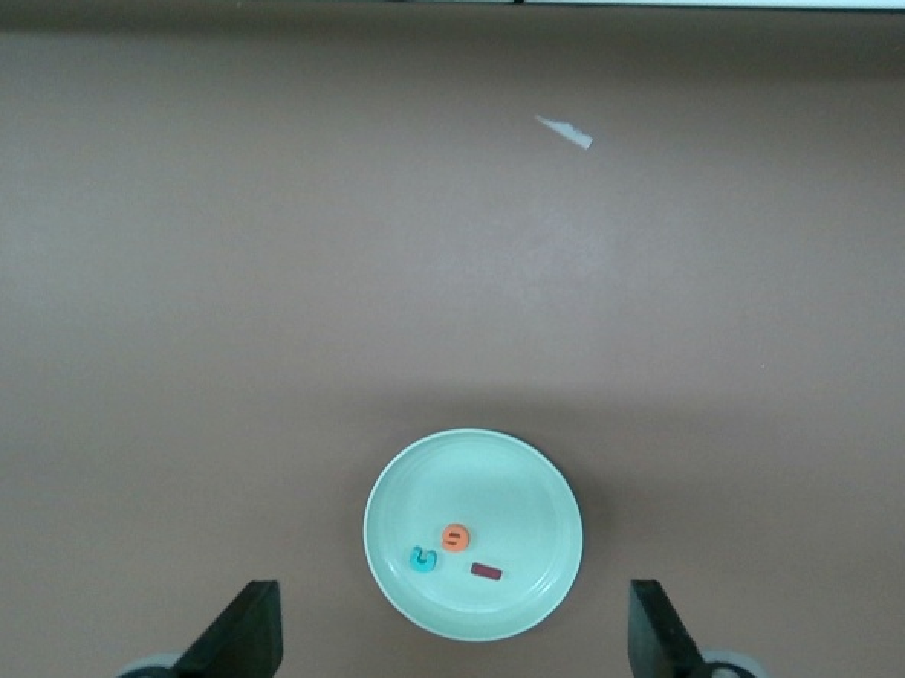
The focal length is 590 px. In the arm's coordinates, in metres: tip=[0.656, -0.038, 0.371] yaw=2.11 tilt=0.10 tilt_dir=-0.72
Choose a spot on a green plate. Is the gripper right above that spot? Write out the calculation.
Green plate: pixel (535, 486)
Spot straight below the gripper: (520, 389)
Gap right in the picture ~ 0.013 m
Gap up in the picture ~ -0.088 m
Picture right, in the arm's axes = (cos(yaw), sin(yaw)) = (cos(2.11), sin(2.11)) = (-0.513, 0.858)
Picture up, in the arm's axes = (-sin(yaw), cos(yaw)) = (-0.858, -0.513)
Move = gap right * picture right + gap up * picture up = 0.013 * (-0.513, 0.858) + (-0.088) * (-0.858, -0.513) = (0.069, 0.056) m
New position = tip + move = (0.656, -0.038) + (0.069, 0.056) = (0.725, 0.018) m
Distance to move = sqrt(0.069**2 + 0.056**2) = 0.089 m
Lined up (within 0.02 m)? 0.089 >= 0.02, so no
